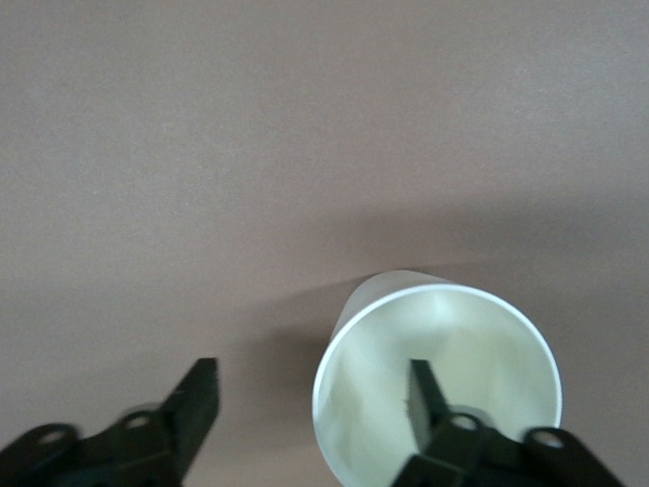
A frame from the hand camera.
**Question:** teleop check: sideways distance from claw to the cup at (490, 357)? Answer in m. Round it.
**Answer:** Right 0.08m

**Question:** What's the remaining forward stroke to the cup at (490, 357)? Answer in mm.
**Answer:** 29mm

